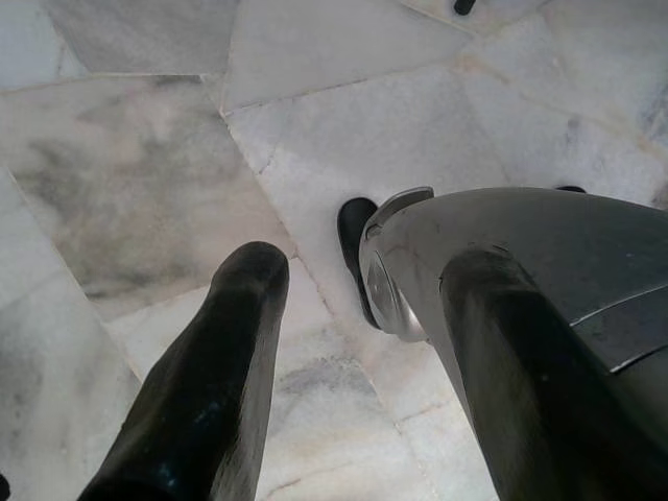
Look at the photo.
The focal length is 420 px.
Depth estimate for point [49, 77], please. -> 556 mm
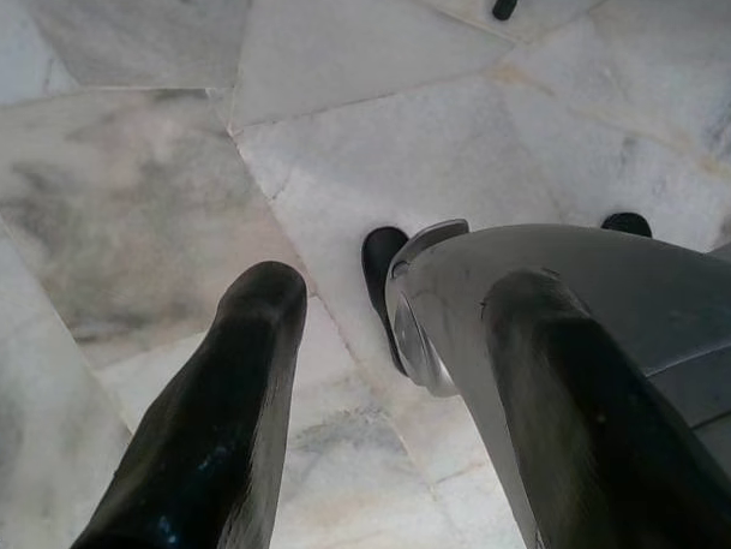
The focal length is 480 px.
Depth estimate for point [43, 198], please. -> 568 mm
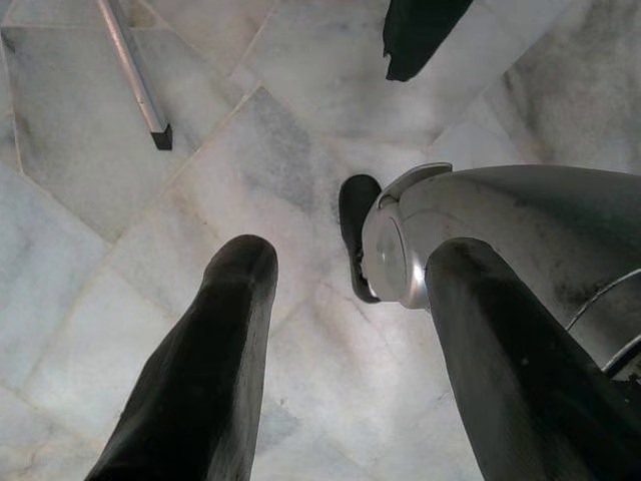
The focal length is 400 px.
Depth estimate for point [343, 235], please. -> 586 mm
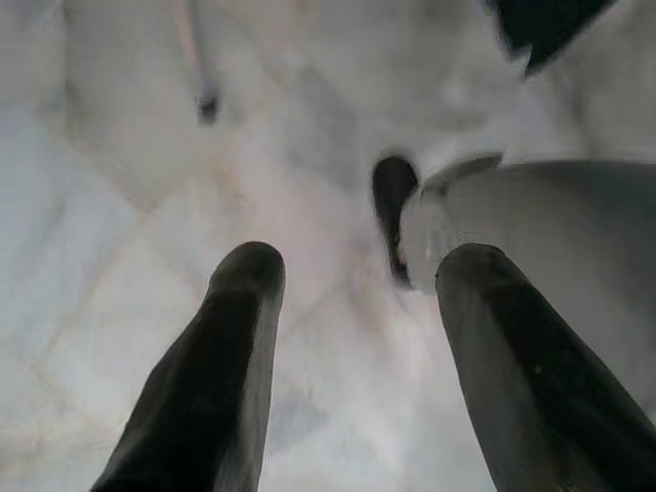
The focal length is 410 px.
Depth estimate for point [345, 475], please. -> 604 mm
